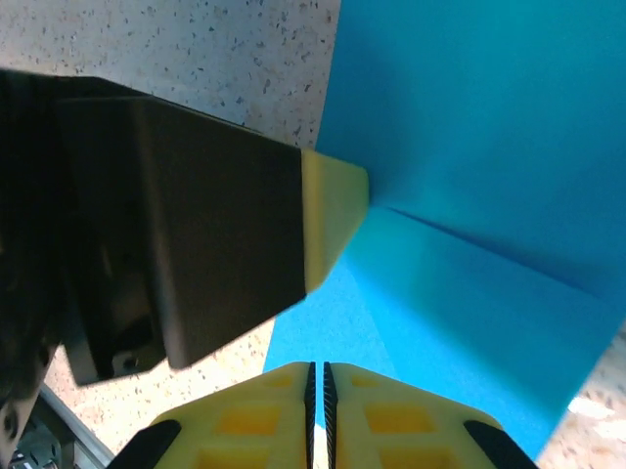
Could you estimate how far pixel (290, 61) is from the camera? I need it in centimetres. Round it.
Close to 13 centimetres.

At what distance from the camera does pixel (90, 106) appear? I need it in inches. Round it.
Roughly 3 inches from the viewpoint.

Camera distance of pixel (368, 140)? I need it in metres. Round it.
0.12 metres from the camera.

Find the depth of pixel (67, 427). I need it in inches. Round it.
Approximately 12 inches.

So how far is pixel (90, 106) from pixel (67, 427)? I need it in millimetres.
It comes to 323 millimetres.

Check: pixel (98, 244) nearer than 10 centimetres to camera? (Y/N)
Y

